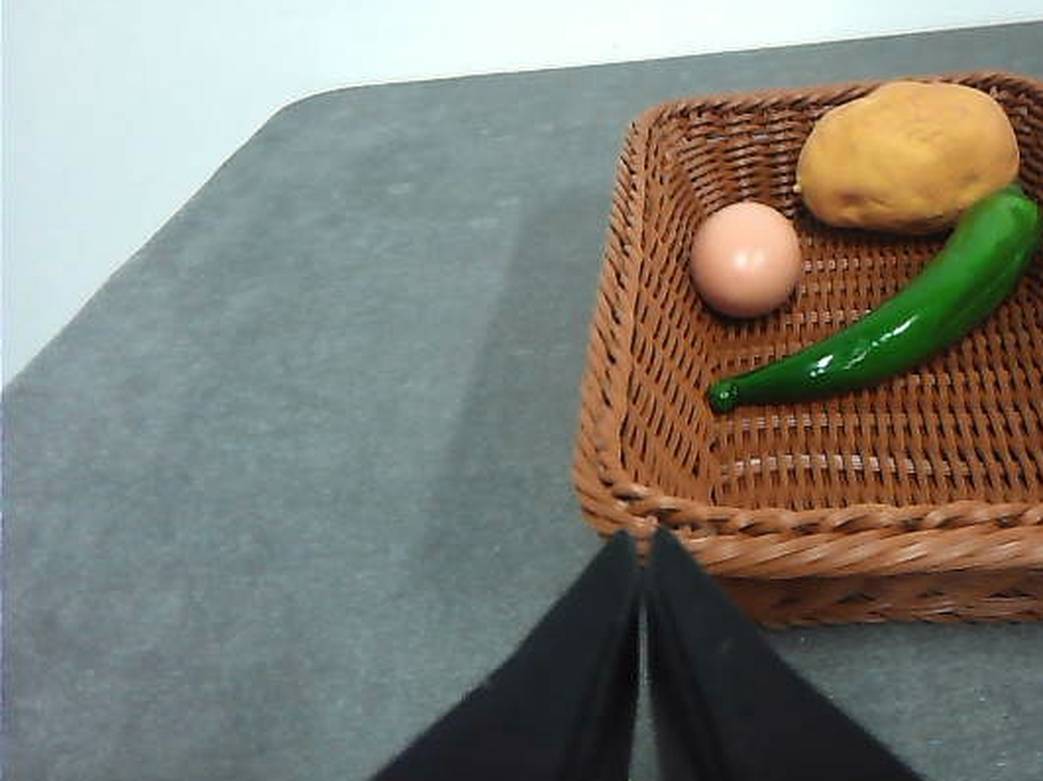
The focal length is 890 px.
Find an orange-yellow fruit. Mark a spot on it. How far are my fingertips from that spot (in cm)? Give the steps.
Where the fingertips would meet: pixel (650, 554), depth ≈ 12.3 cm
Orange-yellow fruit: pixel (908, 157), depth ≈ 36.2 cm
Ahead = object depth - fingertip depth = 36.2 - 12.3 = 23.9 cm
Right of the fingertips ≈ 10.6 cm
Down from the fingertips ≈ -10.4 cm
Straight-line distance = √(ahead² + right² + down²) = √(23.9² + 10.6² + (-10.4)²) = 28.1 cm
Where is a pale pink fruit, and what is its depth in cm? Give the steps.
Location: (747, 258)
Edges: (720, 210), (770, 310)
Apparent span = √((770 - 720)² + (310 - 210)²) = 112 px
Real span ≈ 4.5 cm
Distance from the camera = focal length · real span / apparent span = 890 · 4.5 / 112 = 35.8 cm
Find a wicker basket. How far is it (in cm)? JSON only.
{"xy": [924, 538], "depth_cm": 19.3}
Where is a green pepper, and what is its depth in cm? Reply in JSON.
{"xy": [894, 316], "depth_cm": 31.2}
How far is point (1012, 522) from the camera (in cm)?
19.4
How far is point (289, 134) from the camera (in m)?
0.650
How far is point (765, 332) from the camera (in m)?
0.352
